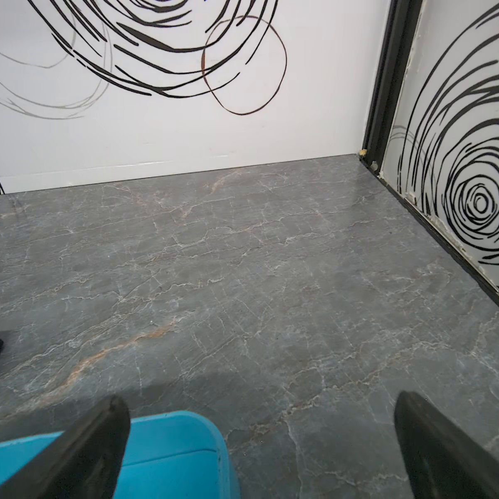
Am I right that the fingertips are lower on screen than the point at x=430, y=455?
No.
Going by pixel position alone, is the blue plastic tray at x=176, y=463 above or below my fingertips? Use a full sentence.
In the photo, the blue plastic tray at x=176, y=463 is below the fingertips.
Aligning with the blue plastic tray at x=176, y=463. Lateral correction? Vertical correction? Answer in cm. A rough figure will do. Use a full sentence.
The planar move that aligns the end effector with the blue plastic tray is 5 cm to the left and 9 cm down.
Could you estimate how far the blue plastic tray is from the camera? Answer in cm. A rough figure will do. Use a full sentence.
From where the picture was taken, the blue plastic tray is about 16 cm away.
